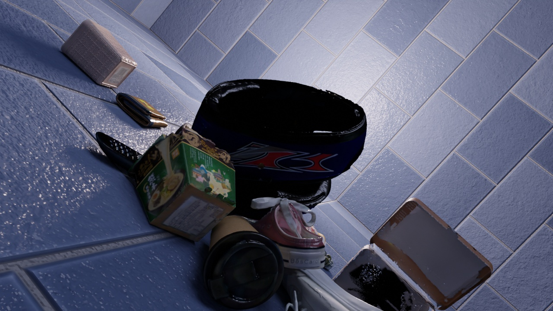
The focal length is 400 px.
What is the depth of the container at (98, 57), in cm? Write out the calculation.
Opposite edges: (74, 31), (125, 78)
Real size across the line of sight ≈ 15.0 cm
Size in pixels = sqrt((125 - 74)^2 + (78 - 31)^2) = 69 px
Depth = focal length * real size / size in pixels = 400 * 15.0 / 69 = 87.0 cm
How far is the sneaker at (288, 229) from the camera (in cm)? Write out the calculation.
Opposite edges: (252, 200), (324, 266)
Real size across the line of sight ≈ 14.8 cm
Size in pixels = sqrt((324 - 252)^2 + (266 - 200)^2) = 98 px
Depth = focal length * real size / size in pixels = 400 * 14.8 / 98 = 60.4 cm
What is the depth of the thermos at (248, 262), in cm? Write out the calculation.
Opposite edges: (243, 217), (243, 309)
Real size across the line of sight ≈ 11.5 cm
Size in pixels = 309 - 217 = 92 px
Depth = focal length * real size / size in pixels = 400 * 11.5 / 92 = 50.0 cm
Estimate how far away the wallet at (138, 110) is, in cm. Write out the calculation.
Opposite edges: (118, 92), (162, 127)
Real size across the line of sight ≈ 12.0 cm
Size in pixels = sqrt((162 - 118)^2 + (127 - 92)^2) = 56 px
Depth = focal length * real size / size in pixels = 400 * 12.0 / 56 = 85.7 cm
